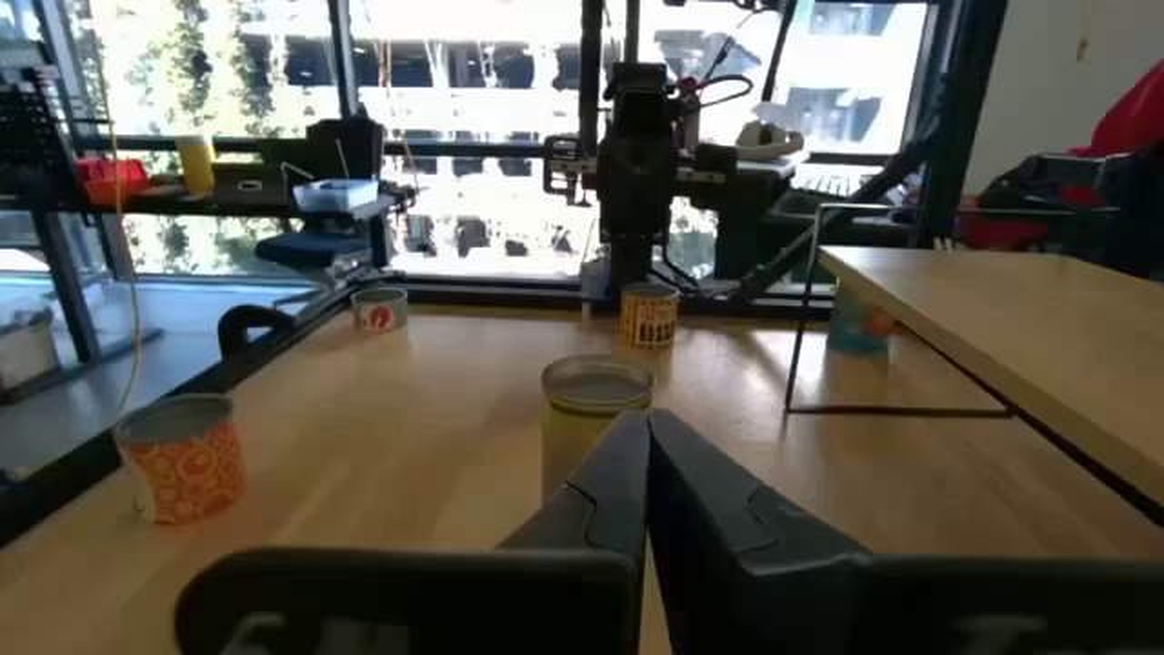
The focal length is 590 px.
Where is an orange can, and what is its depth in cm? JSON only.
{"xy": [175, 437], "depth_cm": 35.2}
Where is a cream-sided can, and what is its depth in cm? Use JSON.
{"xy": [595, 384], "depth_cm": 33.9}
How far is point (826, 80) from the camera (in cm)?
271.8
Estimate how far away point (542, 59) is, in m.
2.75
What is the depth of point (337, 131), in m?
2.23
